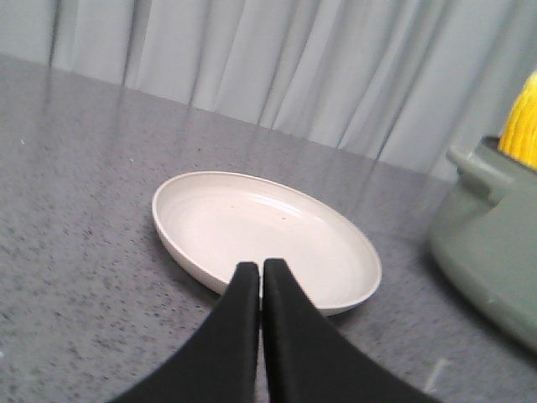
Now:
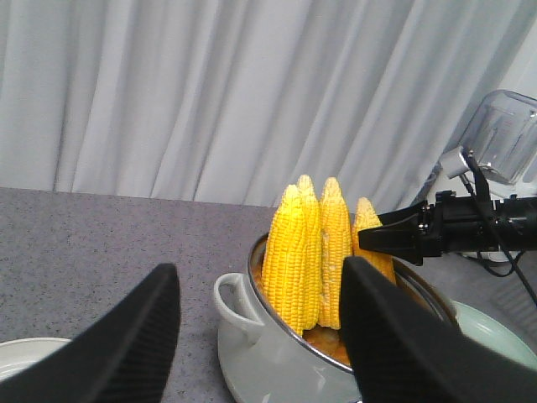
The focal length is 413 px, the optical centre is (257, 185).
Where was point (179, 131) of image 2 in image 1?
[381, 80]
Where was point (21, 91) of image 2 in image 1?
[256, 25]
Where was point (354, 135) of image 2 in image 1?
out of view
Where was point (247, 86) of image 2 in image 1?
[456, 40]
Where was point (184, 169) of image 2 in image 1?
[376, 123]
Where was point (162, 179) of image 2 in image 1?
[353, 130]
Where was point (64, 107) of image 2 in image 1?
[283, 46]
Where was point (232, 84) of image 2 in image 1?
[440, 38]
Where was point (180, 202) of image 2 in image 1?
[366, 158]
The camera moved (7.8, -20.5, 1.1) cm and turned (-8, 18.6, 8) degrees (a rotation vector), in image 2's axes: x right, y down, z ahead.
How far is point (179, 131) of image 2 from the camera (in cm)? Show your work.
Match in image 1: (381, 80)
Lens distortion: small
Without the rotation = (381, 80) rotated by (8, -18.6, -8) degrees = (226, 14)
Shift in y = 14 - 131 = -117 px
Pixels from centre = 14 - 185 = -171 px
Depth = (focal length · move down - pixels from centre · move ahead) / shift = (413 · (-20.5) - (-171) · 1.1) / (-117) = (-8466.5 - (-188.1)) / (-117) = -8278.4 / (-117) = 70.8 cm
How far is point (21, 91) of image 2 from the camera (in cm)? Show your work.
Match in image 1: (256, 25)
Lens distortion: small
Without the rotation = (256, 25) rotated by (8, -18.6, -8) degrees = (81, -48)
Shift in y = -48 - 91 = -139 px
Pixels from centre = -48 - 185 = -233 px
Depth = (focal length · move down - pixels from centre · move ahead) / shift = (413 · (-20.5) - (-233) · 1.1) / (-139) = (-8466.5 - (-256.3)) / (-139) = -8210.2 / (-139) = 59.1 cm
